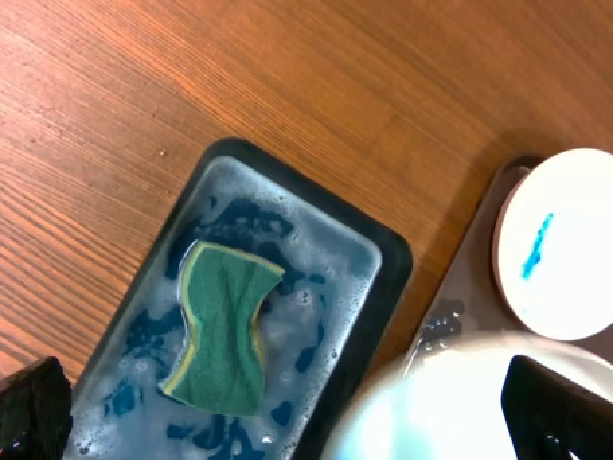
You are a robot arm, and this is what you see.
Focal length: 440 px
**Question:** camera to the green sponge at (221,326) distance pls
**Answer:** 29.8 centimetres

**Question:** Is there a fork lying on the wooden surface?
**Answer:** No, there is no fork in view.

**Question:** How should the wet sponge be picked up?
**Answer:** Grip it gently at its narrow middle.

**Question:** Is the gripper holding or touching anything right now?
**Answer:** The gripper does not appear to be holding anything.

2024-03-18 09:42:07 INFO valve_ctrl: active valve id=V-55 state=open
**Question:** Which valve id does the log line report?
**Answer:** V-55

